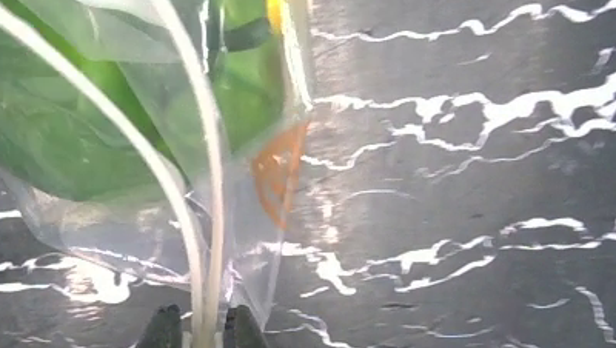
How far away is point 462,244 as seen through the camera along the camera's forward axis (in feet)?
1.00

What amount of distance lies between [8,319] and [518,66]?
0.25 m

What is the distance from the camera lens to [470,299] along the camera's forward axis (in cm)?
31.1

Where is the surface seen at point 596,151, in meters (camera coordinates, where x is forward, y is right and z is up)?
(0.305, 0.121, 0.009)

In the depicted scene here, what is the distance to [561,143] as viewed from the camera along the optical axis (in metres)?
0.30

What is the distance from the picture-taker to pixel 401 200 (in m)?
0.30

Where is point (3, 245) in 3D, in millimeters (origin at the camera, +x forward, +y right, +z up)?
(278, -134, -31)

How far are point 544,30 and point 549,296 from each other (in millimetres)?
117

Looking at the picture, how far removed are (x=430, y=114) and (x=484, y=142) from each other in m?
0.03

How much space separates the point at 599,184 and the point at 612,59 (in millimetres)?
52

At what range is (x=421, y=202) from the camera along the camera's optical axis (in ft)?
0.98

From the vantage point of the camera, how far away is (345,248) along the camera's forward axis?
299 mm

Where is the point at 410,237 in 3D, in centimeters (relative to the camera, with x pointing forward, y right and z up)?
(30.2, 4.4, -2.9)

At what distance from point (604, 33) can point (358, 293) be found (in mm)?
147

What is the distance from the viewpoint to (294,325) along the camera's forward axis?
302mm

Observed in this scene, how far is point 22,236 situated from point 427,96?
18.4cm

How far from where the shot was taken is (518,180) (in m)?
0.30

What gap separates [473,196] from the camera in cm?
30.2
